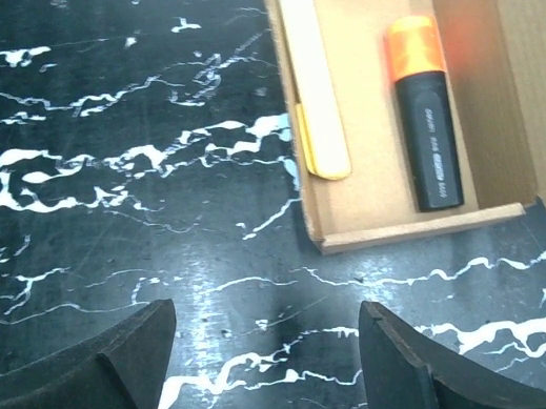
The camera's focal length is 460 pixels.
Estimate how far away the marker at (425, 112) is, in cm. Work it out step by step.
True span ≈ 2.5 cm
Opposite edges: (400, 116), (449, 109)
Span in the image = √((449 − 400)² + (116 − 109)²) = 49 px
Distance = focal length × true span ÷ span in the image = 460 × 2.5 ÷ 49 = 23.5 cm
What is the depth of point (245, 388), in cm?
24.9
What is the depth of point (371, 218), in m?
0.252
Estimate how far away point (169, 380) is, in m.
0.252
